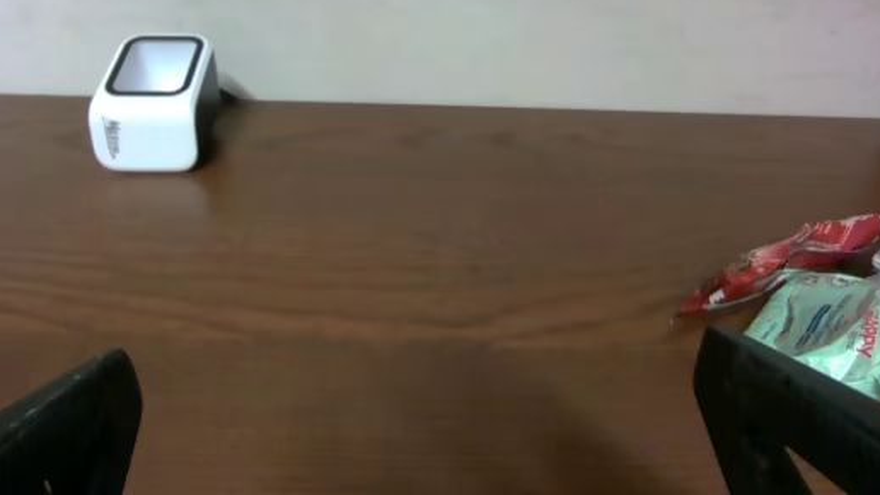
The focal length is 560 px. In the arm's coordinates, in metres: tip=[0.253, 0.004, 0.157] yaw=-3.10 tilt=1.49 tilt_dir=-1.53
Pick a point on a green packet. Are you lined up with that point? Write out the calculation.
Green packet: pixel (838, 321)
Where the gripper would land if lowered straight down: below the image
Gap right in the image ~ 0.235 m
Gap up in the image ~ 0.157 m
Image right, in the arm's axes = (cos(yaw), sin(yaw)) = (cos(-3.10), sin(-3.10)) = (-0.999, -0.042)
Image up, in the arm's axes = (-sin(yaw), cos(yaw)) = (0.042, -0.999)
Move = gap right * image right + gap up * image up = 0.235 * (-0.999, -0.042) + 0.157 * (0.042, -0.999) = (-0.228, -0.167) m
Goal = tip + move = (0.253, 0.004) + (-0.228, -0.167) = (0.025, -0.163) m
Length of the move = sqrt((-0.228)**2 + (-0.167)**2) = 0.283 m
Lined up (within 0.02 m)? 0.283 >= 0.02, so no
